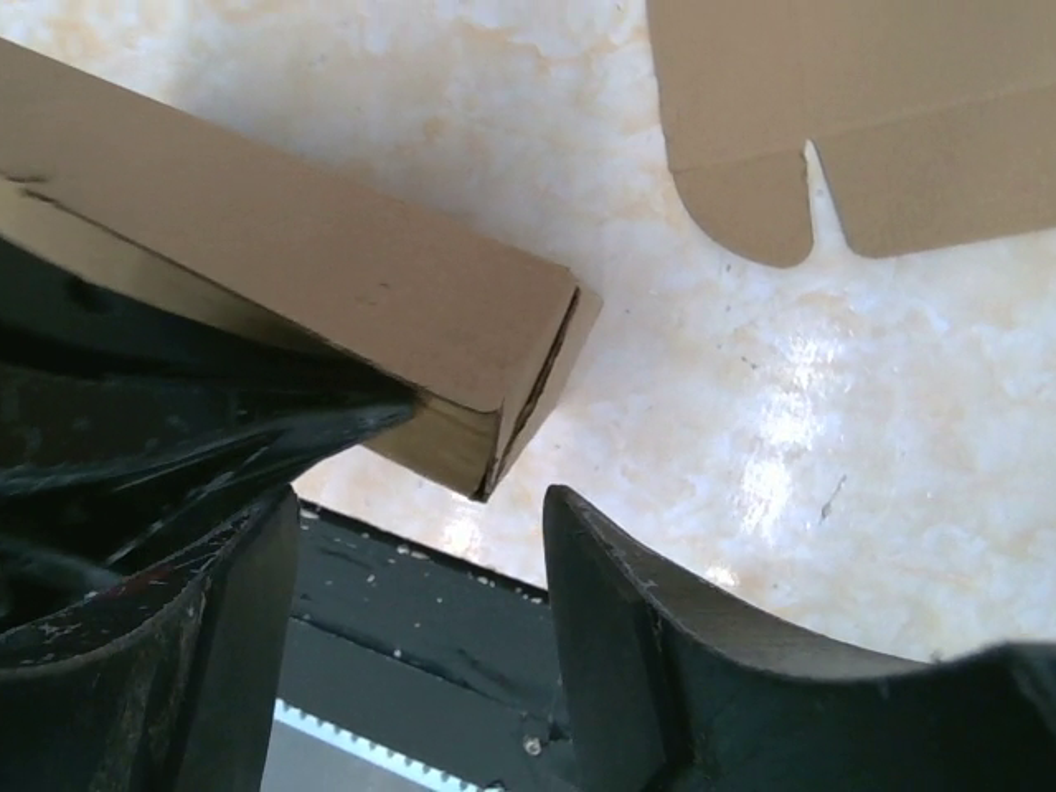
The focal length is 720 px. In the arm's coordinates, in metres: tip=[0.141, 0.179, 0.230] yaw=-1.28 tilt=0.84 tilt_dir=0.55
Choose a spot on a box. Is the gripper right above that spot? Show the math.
Box: pixel (188, 218)
Spot straight below the gripper: (456, 475)
Gap right in the picture ≈ -0.054 m
Gap up in the picture ≈ 0.060 m
Picture right, in the arm's axes = (cos(yaw), sin(yaw)) = (cos(-1.28), sin(-1.28)) = (0.287, -0.958)
Picture up, in the arm's axes = (-sin(yaw), cos(yaw)) = (0.958, 0.287)
Move = gap right × picture right + gap up × picture up = -0.054 × (0.287, -0.958) + 0.060 × (0.958, 0.287) = (0.042, 0.069) m
New position = tip + move = (0.141, 0.179) + (0.042, 0.069) = (0.183, 0.248) m
Distance to move = √(0.042² + 0.069²) = 0.081 m
Lined up (within 0.02 m)? 0.081 ≥ 0.02, so no
